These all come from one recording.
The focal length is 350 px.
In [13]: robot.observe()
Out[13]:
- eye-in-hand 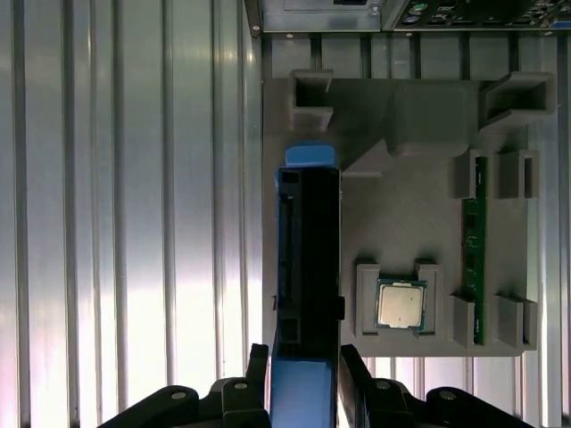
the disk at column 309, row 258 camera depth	13 cm
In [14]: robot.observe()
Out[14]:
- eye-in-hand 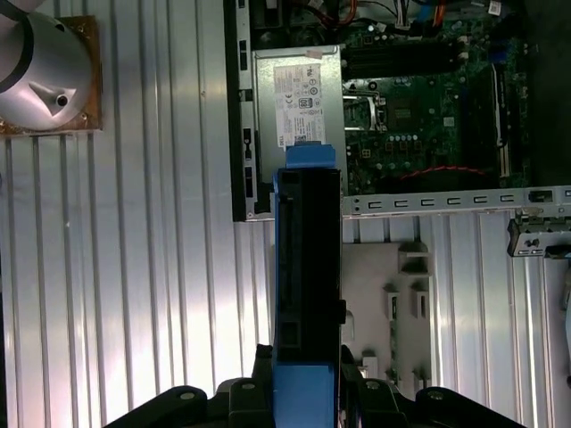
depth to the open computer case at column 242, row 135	31 cm
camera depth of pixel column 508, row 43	44 cm
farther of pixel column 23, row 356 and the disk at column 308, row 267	pixel column 23, row 356
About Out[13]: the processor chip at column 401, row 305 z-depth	26 cm
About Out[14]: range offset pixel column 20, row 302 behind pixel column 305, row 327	36 cm
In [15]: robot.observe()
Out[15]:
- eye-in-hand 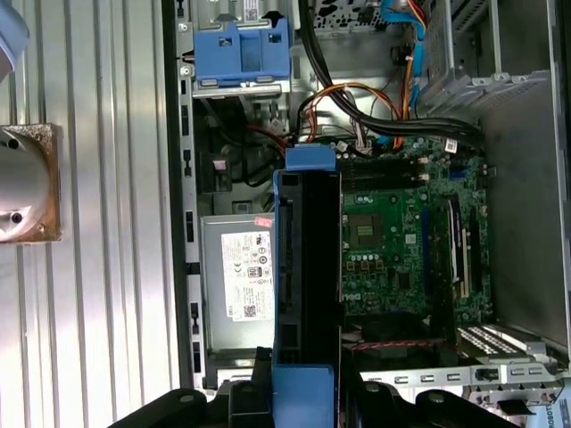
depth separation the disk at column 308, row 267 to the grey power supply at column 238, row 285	18 cm
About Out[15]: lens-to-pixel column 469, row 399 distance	33 cm
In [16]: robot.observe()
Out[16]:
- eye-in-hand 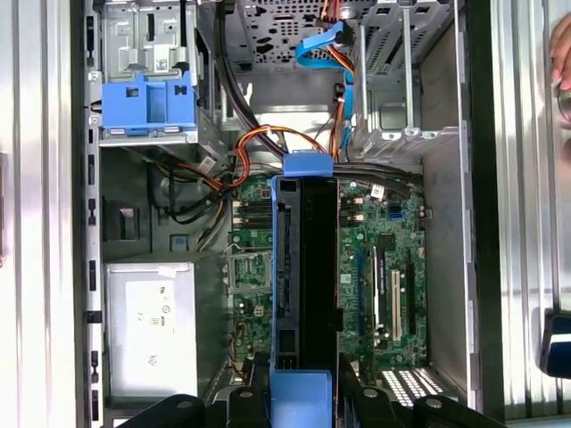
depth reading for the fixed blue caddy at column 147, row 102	30 cm
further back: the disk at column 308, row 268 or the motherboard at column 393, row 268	the motherboard
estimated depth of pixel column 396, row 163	46 cm
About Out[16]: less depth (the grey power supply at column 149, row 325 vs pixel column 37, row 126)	the grey power supply at column 149, row 325
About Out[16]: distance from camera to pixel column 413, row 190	44 cm
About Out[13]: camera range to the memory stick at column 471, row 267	26 cm
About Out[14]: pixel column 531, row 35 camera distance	43 cm
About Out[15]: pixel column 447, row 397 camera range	10 cm
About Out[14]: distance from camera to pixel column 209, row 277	48 cm
